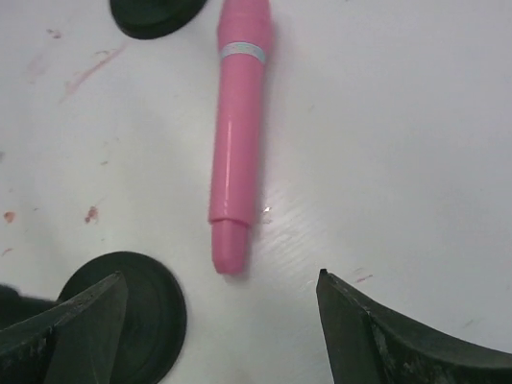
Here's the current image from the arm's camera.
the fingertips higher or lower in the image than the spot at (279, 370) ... Higher
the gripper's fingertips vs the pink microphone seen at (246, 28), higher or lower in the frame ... Lower
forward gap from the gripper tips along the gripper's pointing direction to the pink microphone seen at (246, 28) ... 22.8 centimetres
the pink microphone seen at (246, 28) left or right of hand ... Right
